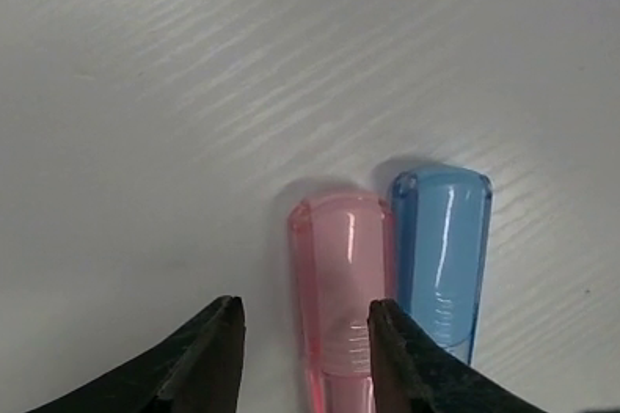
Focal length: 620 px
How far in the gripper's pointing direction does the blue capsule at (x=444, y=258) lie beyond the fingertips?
roughly 0.7 inches
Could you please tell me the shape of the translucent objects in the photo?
Elongated, with faceted sides
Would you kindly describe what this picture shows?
Two shiny, see-through objects, one pink and one blue, lie side by side on a pale surface, with the dark fingers of a gripper reaching in around the pink one.
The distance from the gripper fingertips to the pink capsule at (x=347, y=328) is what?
roughly 0.8 inches
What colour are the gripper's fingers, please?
The gripper's fingers are black.
